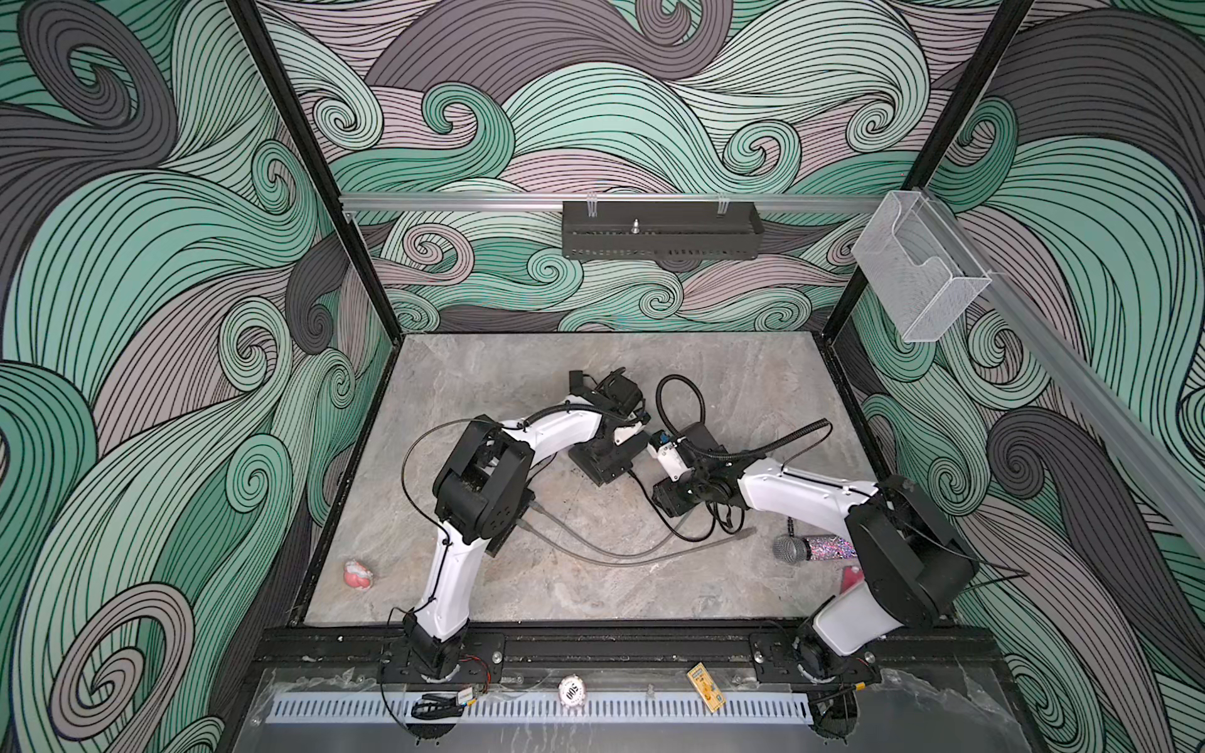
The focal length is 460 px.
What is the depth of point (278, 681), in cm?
72.6
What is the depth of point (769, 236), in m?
1.073
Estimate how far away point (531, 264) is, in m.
1.141
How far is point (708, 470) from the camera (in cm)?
71.8
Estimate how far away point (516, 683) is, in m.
0.726
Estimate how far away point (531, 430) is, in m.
0.593
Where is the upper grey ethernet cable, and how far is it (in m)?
(577, 534), 0.886 m
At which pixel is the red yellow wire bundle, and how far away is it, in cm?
(489, 679), 71.9 cm
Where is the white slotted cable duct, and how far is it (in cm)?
(582, 708), 70.6 cm
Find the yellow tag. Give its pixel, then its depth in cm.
(715, 698), 70.1 cm
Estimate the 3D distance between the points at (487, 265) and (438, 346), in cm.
26.5
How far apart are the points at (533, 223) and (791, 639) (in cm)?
95.6
